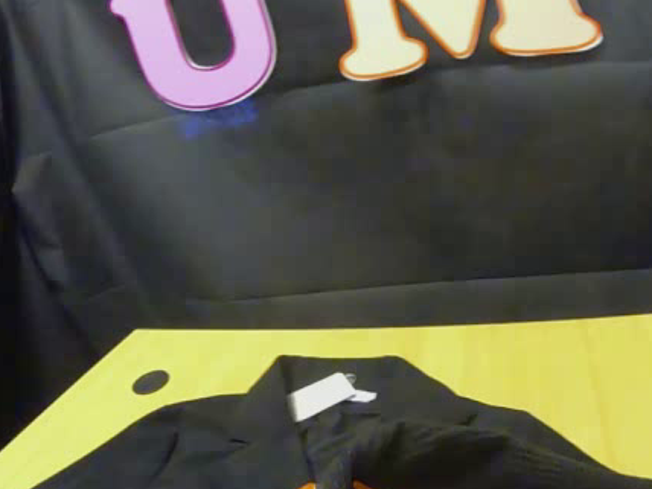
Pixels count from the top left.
additional distance the spot at pixel column 392, row 218 beyond the spot at pixel column 543, row 95:
14.7 cm
the spot at pixel column 29, row 92 camera range:
86.7 cm
the spot at pixel column 121, row 476 depth (from camera):
43.0 cm
sensor-to-spot at pixel column 337, row 364 distance:
57.3 cm
